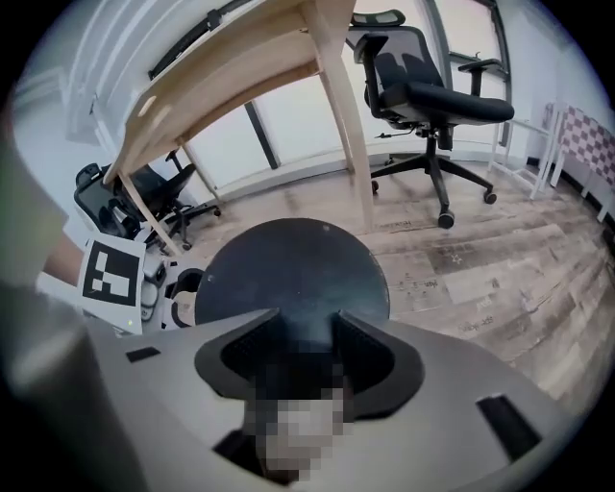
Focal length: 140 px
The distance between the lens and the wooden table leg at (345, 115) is 295 mm.
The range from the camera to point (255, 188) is 1178 mm.
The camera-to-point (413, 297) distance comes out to 323 mm.
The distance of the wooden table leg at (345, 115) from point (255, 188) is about 1053 mm.
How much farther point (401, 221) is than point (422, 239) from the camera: 85 mm.
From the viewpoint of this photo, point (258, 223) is 811 mm away.
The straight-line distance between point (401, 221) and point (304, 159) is 1031 mm.
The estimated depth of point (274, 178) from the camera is 1101 mm.
